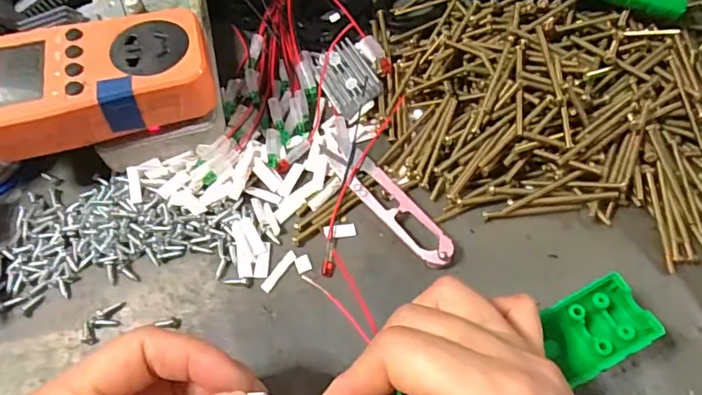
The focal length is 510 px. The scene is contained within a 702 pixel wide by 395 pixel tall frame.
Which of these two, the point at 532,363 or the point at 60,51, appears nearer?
the point at 532,363

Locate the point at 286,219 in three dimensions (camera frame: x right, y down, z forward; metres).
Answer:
(-0.037, 0.013, 0.294)

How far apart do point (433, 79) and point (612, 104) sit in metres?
0.104

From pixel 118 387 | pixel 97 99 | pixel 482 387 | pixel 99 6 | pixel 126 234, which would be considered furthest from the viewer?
pixel 99 6

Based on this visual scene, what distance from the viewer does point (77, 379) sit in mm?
173

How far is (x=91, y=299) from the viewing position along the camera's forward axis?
28.1 centimetres

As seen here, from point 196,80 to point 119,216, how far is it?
9.3 cm

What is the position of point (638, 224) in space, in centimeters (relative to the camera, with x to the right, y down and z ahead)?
(16.1, 1.5, 28.3)

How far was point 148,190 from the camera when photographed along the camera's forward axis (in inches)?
11.94

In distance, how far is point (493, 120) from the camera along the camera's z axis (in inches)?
11.54

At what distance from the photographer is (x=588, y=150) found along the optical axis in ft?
0.947

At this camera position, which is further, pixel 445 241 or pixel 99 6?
pixel 99 6

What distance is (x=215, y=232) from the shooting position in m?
0.288

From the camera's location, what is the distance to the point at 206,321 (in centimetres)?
27.2

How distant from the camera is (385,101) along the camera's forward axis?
0.321m

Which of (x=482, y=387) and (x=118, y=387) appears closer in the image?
(x=482, y=387)

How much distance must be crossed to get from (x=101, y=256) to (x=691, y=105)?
346 millimetres

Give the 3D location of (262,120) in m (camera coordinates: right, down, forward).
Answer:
(-0.056, -0.049, 0.323)

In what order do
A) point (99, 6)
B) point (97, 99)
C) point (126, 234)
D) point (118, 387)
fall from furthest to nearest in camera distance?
point (99, 6), point (126, 234), point (97, 99), point (118, 387)

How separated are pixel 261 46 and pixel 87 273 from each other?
18.3 cm

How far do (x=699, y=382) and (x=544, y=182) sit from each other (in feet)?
0.405

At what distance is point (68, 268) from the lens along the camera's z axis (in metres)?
0.288

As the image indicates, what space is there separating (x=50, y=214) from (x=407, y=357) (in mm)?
248
